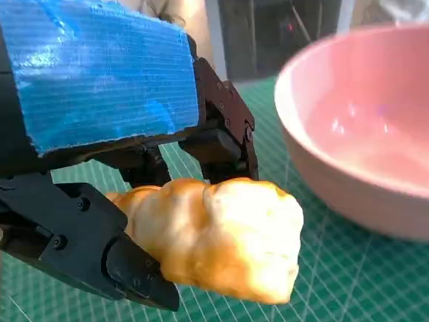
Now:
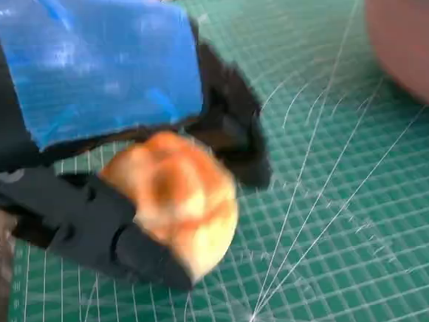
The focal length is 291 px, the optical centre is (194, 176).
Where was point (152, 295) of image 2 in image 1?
out of view
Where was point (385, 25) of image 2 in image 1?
[308, 180]
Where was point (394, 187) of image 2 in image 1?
out of view
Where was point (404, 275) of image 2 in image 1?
out of view
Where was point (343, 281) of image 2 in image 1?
out of view
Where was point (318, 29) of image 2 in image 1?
[260, 154]
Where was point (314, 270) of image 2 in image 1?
out of view
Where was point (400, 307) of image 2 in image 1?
out of view
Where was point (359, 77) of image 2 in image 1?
[306, 203]
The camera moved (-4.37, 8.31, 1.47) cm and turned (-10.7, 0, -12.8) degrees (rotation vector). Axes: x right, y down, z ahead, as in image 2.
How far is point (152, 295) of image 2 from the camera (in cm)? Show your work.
In image 1: out of view, so can't triangulate
Depth ≈ 15.6 cm
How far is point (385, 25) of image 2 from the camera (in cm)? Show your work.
In image 1: (308, 180)
Lens distortion: small
Corrected for the turn = (308, 180) rotated by (10.7, 0, 12.8) degrees = (311, 151)
Disparity in y = 151 - 25 = 126 px
Pixels from centre = 151 - 176 = -25 px
Depth = (focal length · move down - pixels from centre · move ahead) / disparity = (291 · 8.31 - (-25) · 1.47) / 126 = (2418.21 - (-36.75)) / 126 = 2454.96 / 126 = 19.5 cm
